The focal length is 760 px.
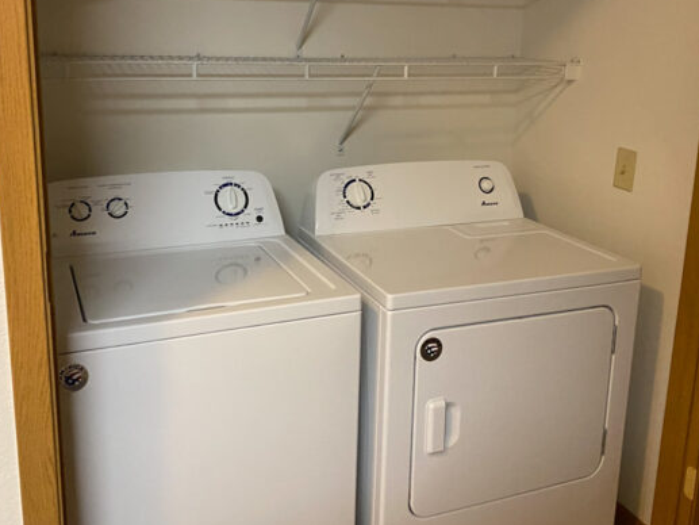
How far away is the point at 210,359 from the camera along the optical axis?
152 cm

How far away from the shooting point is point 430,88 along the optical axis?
2.41 m

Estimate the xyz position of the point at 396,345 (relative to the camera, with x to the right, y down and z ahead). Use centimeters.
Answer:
(10, 18, 167)

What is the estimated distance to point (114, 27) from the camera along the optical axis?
197 centimetres

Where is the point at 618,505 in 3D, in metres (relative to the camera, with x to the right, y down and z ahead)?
(0.79, 0.72, 2.27)

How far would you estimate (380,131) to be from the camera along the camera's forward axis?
238 cm

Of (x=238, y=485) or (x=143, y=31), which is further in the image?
(x=143, y=31)

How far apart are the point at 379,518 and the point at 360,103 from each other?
115 cm

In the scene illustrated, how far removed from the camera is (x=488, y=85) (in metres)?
2.49

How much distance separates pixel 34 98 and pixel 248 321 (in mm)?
674

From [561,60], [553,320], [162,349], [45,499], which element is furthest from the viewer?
[561,60]

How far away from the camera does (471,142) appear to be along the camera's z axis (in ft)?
8.25

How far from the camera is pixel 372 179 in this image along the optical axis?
2175mm

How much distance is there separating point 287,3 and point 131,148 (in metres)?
0.60

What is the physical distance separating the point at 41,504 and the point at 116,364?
358 mm

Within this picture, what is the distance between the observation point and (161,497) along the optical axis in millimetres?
1556

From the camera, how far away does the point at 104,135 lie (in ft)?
6.69

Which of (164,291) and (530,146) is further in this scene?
(530,146)

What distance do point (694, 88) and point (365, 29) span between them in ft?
3.03

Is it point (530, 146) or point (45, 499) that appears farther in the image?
point (530, 146)

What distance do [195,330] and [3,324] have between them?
1.60 feet

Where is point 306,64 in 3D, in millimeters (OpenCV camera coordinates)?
(-118, -541, 2079)

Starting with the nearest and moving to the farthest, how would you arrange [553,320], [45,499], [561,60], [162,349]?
[45,499] < [162,349] < [553,320] < [561,60]
